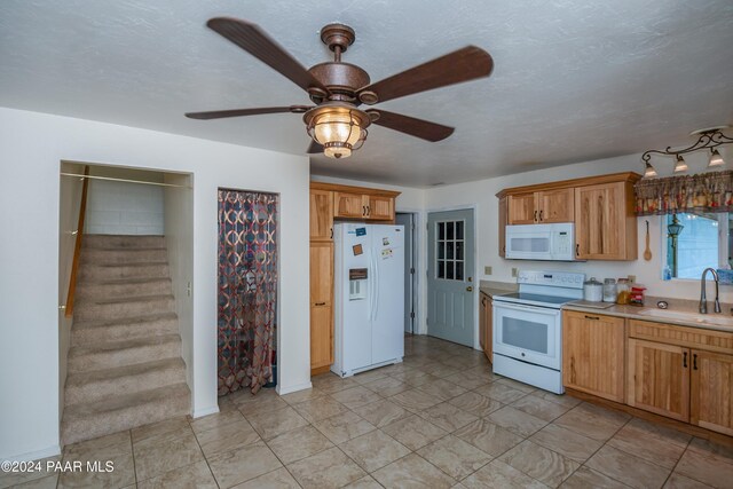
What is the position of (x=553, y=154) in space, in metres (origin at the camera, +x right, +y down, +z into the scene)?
(1.86, -0.90, 3.58)

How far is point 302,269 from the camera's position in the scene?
3664 mm

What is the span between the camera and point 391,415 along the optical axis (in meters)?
3.13

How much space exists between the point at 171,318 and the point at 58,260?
4.43ft

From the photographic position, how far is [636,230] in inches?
140

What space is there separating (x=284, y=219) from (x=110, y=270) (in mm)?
2274

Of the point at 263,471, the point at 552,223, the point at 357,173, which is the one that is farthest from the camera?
the point at 357,173

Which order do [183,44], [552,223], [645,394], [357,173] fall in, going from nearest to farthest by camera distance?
[183,44]
[645,394]
[552,223]
[357,173]

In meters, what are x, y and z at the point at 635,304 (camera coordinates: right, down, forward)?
(2.59, 0.57, 3.47)

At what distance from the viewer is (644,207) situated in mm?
3416

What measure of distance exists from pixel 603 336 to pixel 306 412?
2.76 meters

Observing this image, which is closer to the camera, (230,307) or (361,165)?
(230,307)

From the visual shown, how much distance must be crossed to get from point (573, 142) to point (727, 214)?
1.44 meters

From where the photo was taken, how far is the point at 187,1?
53.2 inches

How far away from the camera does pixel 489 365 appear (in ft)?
14.2

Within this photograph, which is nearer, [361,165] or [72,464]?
[72,464]

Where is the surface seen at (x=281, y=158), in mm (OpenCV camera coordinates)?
(-832, -838, 3504)

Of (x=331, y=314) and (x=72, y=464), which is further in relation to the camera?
(x=331, y=314)

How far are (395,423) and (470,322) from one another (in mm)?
2442

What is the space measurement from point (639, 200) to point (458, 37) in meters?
2.95

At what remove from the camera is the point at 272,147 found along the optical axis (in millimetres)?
3312

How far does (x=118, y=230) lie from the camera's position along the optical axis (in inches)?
185

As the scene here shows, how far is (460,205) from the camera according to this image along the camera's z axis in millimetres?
5207
